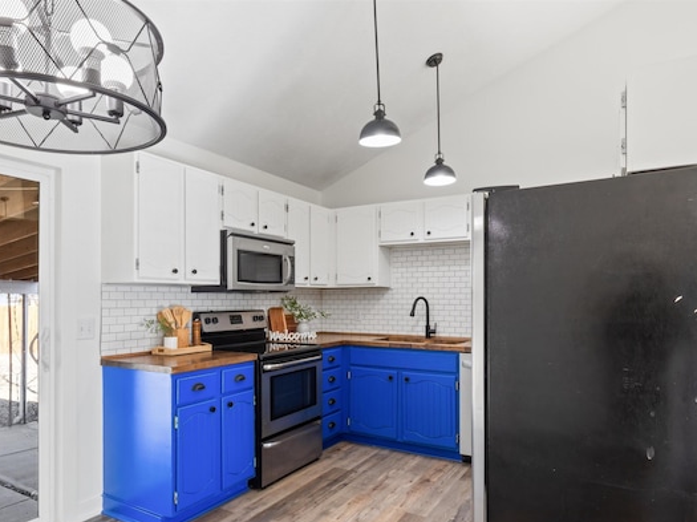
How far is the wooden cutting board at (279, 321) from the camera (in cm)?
439.5
